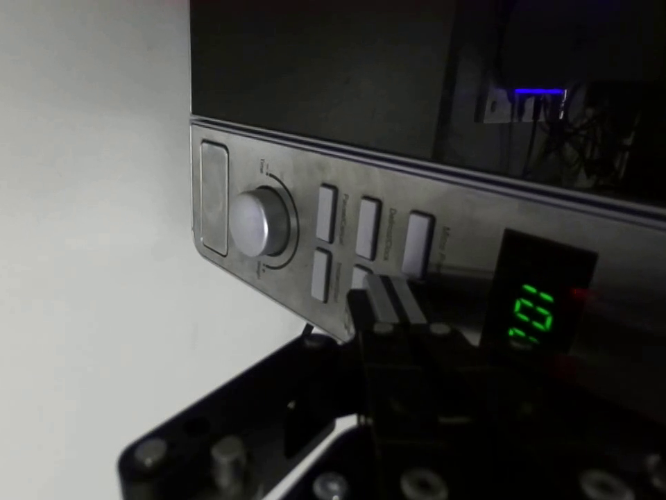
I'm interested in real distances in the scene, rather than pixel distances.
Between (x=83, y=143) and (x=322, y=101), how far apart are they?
0.13 m

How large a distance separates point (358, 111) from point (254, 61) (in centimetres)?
6.5

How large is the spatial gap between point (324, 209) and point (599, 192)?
0.316 feet

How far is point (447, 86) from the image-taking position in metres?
0.15

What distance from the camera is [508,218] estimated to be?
5.52 inches

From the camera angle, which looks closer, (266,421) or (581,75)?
(266,421)

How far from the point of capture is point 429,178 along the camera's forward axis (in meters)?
0.16

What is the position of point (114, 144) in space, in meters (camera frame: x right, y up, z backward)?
(-0.116, 0.056, -0.242)

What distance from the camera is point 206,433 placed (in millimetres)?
90

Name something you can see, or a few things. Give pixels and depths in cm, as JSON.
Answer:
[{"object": "green lit display", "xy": [538, 302], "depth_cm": 13.9}, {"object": "wide button", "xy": [418, 244], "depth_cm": 16.3}, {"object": "round knob", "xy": [258, 222], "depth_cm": 20.7}]

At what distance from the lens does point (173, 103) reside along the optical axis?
10.21 inches

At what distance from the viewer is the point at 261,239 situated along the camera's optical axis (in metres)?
0.21

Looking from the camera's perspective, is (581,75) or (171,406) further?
(171,406)

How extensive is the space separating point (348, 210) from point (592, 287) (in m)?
0.09

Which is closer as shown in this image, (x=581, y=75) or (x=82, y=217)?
(x=581, y=75)

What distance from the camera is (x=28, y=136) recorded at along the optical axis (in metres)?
0.21

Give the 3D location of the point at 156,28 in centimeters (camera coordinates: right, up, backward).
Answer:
(-9.2, 11.6, -24.1)

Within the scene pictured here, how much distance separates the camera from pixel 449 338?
0.414ft
